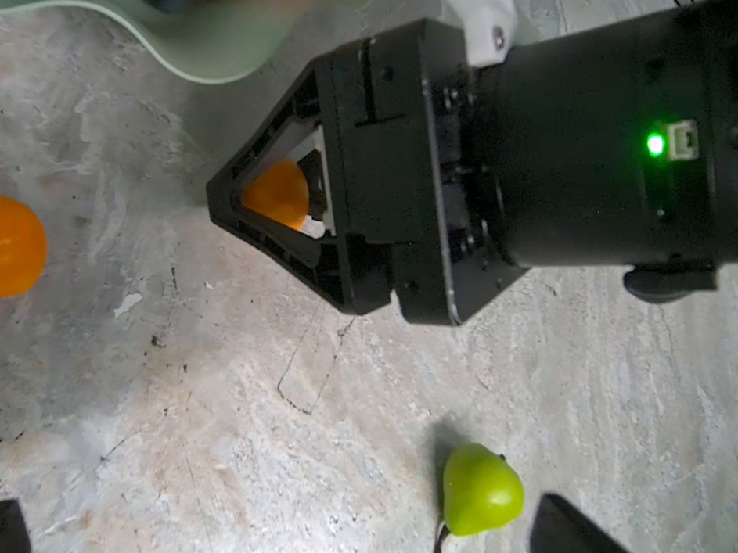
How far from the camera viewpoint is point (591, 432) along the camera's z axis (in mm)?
325

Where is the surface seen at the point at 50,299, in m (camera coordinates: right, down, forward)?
(-0.109, 0.008, 0.167)

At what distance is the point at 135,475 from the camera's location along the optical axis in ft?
0.581

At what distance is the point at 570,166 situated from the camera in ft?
0.411

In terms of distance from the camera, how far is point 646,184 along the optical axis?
4.74 inches

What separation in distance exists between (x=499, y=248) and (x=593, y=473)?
0.732 ft

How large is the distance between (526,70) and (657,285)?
59 mm

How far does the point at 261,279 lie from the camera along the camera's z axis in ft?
0.709

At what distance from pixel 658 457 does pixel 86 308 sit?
1.104ft

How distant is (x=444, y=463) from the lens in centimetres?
26.0

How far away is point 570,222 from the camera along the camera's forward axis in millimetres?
131

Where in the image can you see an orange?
(275,195)

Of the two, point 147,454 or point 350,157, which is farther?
point 147,454

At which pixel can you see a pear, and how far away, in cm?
[481, 489], 23.8 cm

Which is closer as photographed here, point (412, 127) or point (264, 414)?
point (412, 127)

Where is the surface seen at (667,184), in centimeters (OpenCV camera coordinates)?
(6.0, -1.9, 11.9)

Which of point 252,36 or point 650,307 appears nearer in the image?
point 252,36

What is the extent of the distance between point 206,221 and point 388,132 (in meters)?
0.111

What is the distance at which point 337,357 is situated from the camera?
233 millimetres
